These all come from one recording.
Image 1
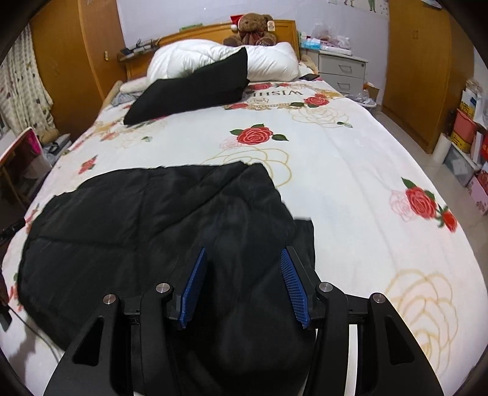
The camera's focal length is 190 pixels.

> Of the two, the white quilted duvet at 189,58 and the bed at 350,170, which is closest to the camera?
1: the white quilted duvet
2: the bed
2
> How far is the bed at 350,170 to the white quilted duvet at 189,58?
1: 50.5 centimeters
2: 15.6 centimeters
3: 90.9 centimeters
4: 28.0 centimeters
3
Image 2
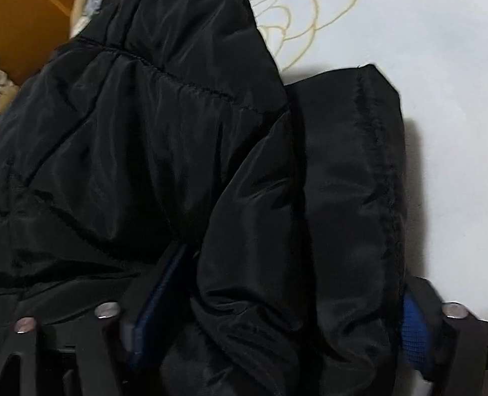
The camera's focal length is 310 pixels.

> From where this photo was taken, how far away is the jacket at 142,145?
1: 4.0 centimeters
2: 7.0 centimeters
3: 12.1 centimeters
3
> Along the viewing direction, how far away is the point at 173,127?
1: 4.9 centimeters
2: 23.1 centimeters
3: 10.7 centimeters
3
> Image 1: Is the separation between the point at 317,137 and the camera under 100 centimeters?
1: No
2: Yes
2
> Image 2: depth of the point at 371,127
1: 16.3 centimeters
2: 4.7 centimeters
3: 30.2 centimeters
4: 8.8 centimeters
4
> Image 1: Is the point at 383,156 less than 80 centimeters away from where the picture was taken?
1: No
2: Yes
2
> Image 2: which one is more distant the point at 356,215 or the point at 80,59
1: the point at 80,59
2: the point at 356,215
1
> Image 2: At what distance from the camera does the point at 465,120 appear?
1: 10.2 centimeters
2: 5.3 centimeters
1
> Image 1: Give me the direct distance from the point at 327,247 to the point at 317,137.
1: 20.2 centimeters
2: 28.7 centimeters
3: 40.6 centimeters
2
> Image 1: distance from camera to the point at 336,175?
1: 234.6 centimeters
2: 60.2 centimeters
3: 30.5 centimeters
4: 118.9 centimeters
3
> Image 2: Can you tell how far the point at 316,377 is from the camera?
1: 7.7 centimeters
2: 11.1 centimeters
1
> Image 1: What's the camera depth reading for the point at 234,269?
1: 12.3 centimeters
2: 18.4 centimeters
1
